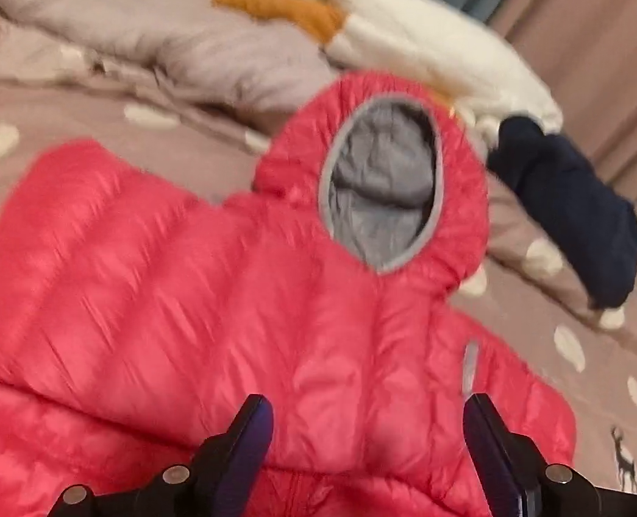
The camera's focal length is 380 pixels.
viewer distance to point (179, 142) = 353 millimetres
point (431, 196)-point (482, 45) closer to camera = Point (431, 196)
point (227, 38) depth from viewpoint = 396 millimetres
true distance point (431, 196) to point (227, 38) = 313 millimetres
